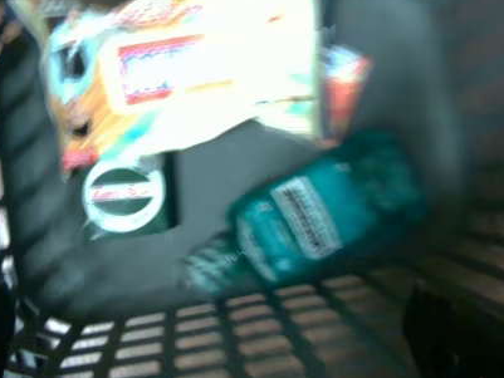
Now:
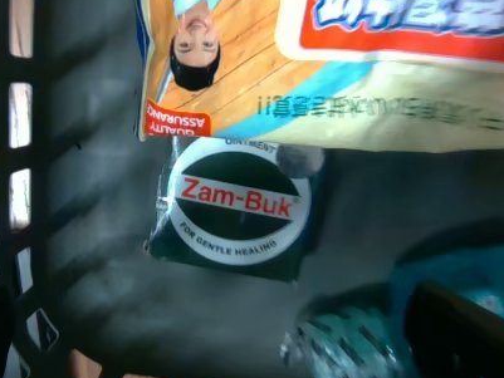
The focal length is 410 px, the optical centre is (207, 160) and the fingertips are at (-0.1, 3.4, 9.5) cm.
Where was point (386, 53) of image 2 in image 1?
[165, 100]
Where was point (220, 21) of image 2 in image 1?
[84, 103]
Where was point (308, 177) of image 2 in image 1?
[156, 169]
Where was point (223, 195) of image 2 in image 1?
[114, 193]
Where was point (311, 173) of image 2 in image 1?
[157, 167]
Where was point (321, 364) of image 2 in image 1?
[193, 271]
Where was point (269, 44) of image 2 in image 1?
[109, 110]
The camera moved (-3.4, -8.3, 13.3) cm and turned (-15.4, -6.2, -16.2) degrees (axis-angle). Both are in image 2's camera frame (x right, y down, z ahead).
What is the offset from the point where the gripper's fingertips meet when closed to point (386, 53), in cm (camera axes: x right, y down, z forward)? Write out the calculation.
Same point in image 1: (165, 100)
Lens distortion: small
Corrected for the turn = (165, 100) rotated by (15.4, 6.2, 16.2) degrees = (244, -22)
Parallax in x = 244 − 386 = -142 px
Pixels from centre = 244 − 207 = 37 px
Depth = (focal length × move right − pixels from centre × move ahead) / parallax = (410 × (-3.4) − 37 × 13.3) / (-142) = (-1394 − 492.1) / (-142) = -1886.1 / (-142) = 13.3 cm
Right of the camera = (x − centre x) × depth / focal length = (386 − 207) × 13.3 / 410 = 5.8 cm
Down from the camera = (y − centre y) × depth / focal length = (53 − 160) × 13.3 / 410 = -3.5 cm
From the fingertips = (right, down, depth) − fingertips = (5.8, -3.5, 13.3) − (-0.1, 3.4, 9.5) = (5.9, -6.9, 3.8) cm
Between the fingers? no
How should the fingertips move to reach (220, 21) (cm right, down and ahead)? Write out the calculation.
Same point in image 1: (84, 103)
Lens distortion: small
Corrected for the turn = (84, 103) rotated by (15.4, 6.2, 16.2) degrees = (160, -41)
Parallax in y = -41 − 21 = -62 px
Pixels from centre = -41 − 160 = -201 px
Depth = (focal length × move down − pixels from centre × move ahead) / parallax = (410 × (-8.3) − (-201) × 13.3) / (-62) = (-3403 − (-2673.3)) / (-62) = -729.7 / (-62) = 11.8 cm
Right of the camera = (x − centre x) × depth / focal length = (220 − 207) × 11.8 / 410 = 0.4 cm
Down from the camera = (y − centre y) × depth / focal length = (21 − 160) × 11.8 / 410 = -4.0 cm
From the fingertips = (right, down, depth) − fingertips = (0.4, -4.0, 11.8) − (-0.1, 3.4, 9.5) = (0.5, -7.4, 2.3) cm
Between the fingers? no
